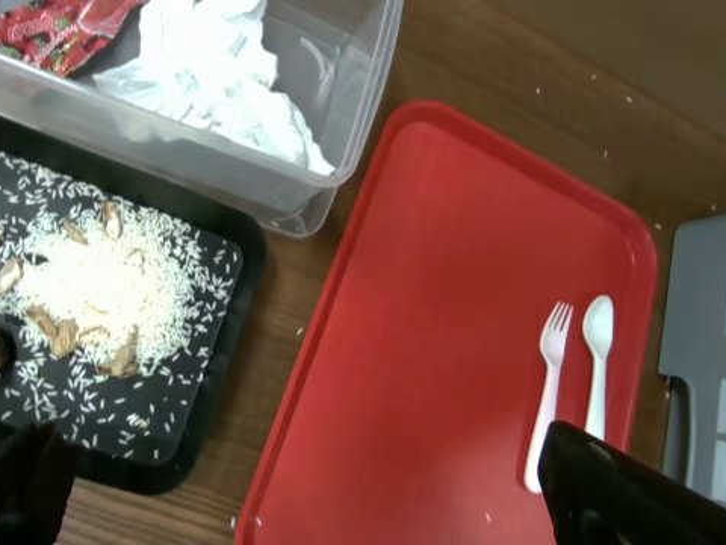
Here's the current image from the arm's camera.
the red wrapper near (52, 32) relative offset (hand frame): 18.3 centimetres to the left, 7.4 centimetres up, 31.9 centimetres forward
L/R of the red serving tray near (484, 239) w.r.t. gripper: Right
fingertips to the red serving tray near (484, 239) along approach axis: 32.9 centimetres
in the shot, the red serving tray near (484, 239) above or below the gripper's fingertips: Above
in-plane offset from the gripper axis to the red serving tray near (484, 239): 15.6 centimetres to the right, 9.0 centimetres down
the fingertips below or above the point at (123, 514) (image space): Above
